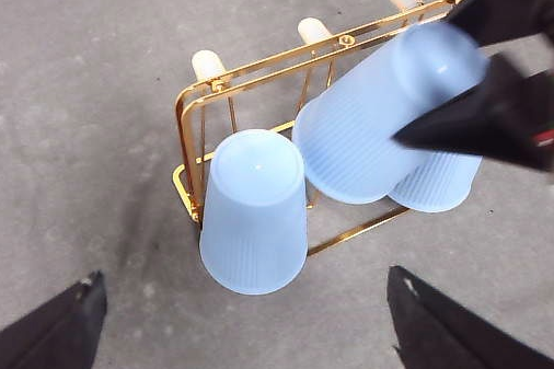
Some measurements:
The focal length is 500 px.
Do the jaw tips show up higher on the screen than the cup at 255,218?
nope
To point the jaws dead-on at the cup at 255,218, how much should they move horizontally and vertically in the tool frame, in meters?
right: 0.003, down: 0.058
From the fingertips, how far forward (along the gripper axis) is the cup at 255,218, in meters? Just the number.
0.151
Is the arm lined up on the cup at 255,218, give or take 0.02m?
nope
